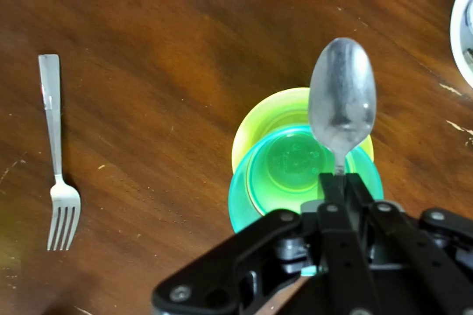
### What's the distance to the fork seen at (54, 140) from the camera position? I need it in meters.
0.310 meters.

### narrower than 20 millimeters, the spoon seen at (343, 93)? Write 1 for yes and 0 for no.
0

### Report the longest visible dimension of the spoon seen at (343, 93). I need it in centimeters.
6.9 centimeters.

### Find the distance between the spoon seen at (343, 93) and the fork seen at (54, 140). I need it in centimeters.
29.2 centimeters.

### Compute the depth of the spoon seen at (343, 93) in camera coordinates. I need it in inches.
6.2 inches.

